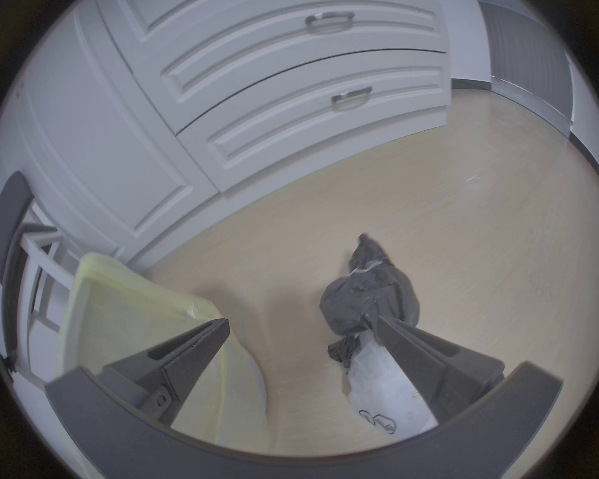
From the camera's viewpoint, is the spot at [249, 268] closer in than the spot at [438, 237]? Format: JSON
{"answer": false}
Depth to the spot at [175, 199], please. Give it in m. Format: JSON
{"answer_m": 0.370}
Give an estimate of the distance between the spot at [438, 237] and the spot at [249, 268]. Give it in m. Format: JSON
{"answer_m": 0.359}
